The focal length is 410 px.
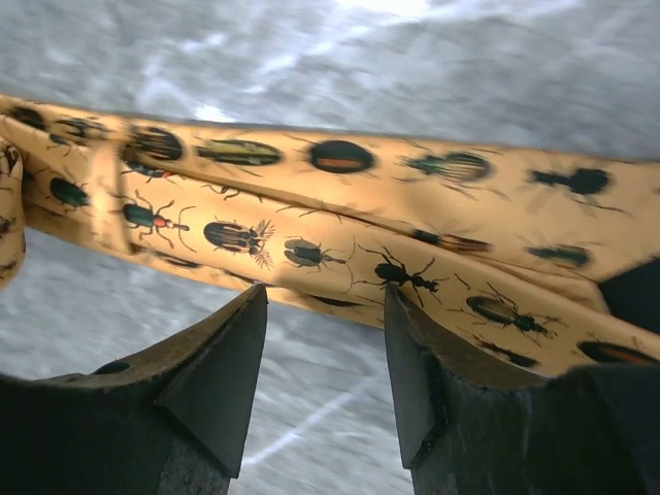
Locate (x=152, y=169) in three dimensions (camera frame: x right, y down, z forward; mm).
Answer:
(-71, -29, 155)

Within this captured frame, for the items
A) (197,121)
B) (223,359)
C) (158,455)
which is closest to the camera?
(158,455)

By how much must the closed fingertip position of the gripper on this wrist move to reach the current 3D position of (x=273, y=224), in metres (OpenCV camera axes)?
(-0.018, -0.026, -0.002)

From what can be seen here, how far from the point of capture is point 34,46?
15.7 centimetres

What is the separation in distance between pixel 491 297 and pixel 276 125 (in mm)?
93

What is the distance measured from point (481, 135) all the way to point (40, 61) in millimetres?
170

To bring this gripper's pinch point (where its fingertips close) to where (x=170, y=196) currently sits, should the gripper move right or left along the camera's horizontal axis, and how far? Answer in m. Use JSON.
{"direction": "left", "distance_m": 0.058}

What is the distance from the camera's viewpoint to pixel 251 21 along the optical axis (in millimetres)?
130

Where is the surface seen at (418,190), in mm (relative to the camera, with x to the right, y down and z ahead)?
(26, -18, 130)

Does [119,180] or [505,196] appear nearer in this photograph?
[505,196]

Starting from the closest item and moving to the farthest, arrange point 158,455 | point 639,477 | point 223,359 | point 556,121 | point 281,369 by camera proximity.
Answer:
1. point 639,477
2. point 158,455
3. point 223,359
4. point 556,121
5. point 281,369

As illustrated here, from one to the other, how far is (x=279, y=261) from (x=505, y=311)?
80 millimetres

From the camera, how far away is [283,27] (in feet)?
0.42

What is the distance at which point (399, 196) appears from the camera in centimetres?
13.3

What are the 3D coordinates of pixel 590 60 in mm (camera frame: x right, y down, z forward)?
(69, -50, 109)

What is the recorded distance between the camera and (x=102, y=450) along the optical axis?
0.177 ft

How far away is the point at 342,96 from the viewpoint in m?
0.13

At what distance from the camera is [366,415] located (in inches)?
7.13

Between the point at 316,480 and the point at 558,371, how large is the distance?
139mm

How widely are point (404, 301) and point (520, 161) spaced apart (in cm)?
5.4

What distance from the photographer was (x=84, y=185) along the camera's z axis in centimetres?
16.0

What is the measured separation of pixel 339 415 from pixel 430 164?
0.12m

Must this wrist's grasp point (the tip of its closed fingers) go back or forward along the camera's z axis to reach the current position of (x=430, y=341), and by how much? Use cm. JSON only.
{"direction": "back", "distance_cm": 5.7}

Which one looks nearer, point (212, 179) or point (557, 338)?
point (557, 338)

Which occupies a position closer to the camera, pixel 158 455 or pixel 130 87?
pixel 158 455

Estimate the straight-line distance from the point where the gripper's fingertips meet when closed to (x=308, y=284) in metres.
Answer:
0.008

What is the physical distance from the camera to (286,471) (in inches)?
8.38
